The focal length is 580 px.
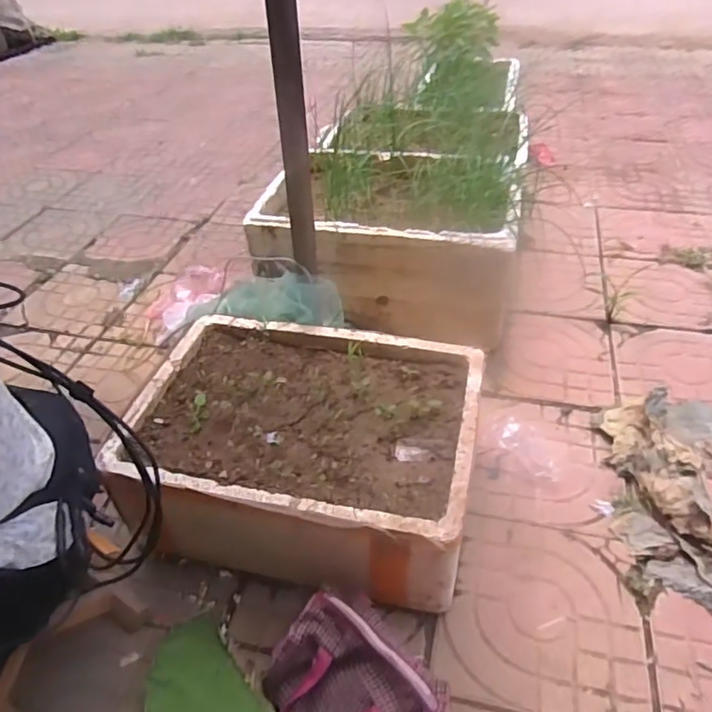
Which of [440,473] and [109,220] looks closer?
[440,473]

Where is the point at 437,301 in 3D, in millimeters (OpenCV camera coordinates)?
(180, -121, 1282)

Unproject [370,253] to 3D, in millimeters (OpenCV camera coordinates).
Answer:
(31, -221, 1241)

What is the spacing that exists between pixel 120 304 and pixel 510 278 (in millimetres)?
1033

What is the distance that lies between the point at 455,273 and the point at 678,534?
625 millimetres

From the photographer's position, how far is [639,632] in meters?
0.848

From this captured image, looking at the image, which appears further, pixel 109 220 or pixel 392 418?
pixel 109 220

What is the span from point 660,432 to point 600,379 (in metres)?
0.188

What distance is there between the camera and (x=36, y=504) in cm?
69.0

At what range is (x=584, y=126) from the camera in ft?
7.389

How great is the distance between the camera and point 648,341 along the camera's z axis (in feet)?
4.428

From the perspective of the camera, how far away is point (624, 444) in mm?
1080

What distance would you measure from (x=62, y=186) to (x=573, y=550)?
2.132 metres

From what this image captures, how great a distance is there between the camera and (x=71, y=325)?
4.978 ft

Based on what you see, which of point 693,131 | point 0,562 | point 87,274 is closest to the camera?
point 0,562

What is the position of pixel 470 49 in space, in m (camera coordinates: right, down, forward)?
(0.369, -0.986, 1.860)

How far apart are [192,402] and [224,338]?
17.6 centimetres

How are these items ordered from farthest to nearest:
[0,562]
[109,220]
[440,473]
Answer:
1. [109,220]
2. [440,473]
3. [0,562]

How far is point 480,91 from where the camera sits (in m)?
1.686

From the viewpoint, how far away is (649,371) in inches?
49.41

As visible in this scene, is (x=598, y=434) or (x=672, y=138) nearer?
(x=598, y=434)

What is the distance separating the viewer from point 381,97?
1.777 meters

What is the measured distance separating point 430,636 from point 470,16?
1814mm
